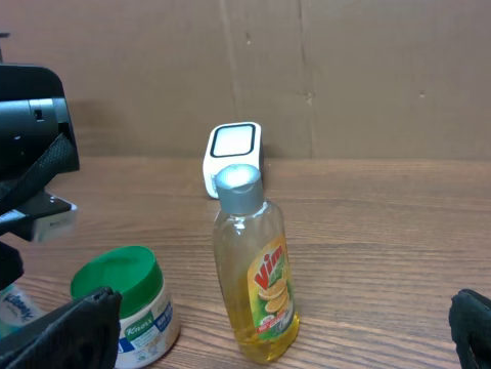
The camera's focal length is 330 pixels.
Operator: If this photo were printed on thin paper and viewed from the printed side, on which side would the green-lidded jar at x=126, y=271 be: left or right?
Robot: Left.
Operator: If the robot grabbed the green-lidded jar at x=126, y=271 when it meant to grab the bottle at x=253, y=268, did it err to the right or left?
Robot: Left.
